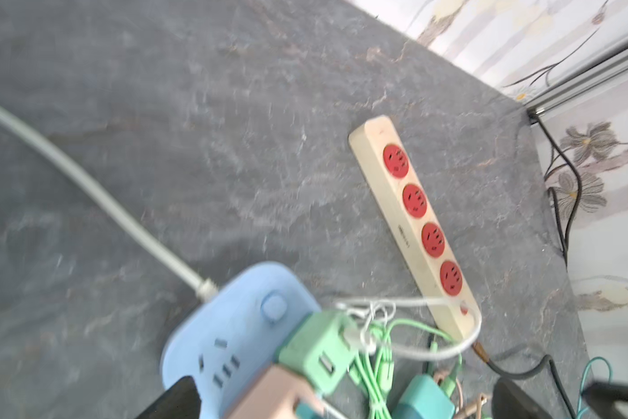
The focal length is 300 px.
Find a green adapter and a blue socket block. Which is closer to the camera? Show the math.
Green adapter: pixel (315, 353), depth ≈ 16.3 cm
Blue socket block: pixel (422, 415), depth ≈ 25.4 cm
Compare the depths: 16.3 < 25.4
Closer to the camera: green adapter
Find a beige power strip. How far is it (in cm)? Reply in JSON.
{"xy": [374, 141], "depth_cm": 30.8}
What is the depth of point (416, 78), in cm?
43.6
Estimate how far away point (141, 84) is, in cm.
21.4
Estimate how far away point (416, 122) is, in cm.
41.1
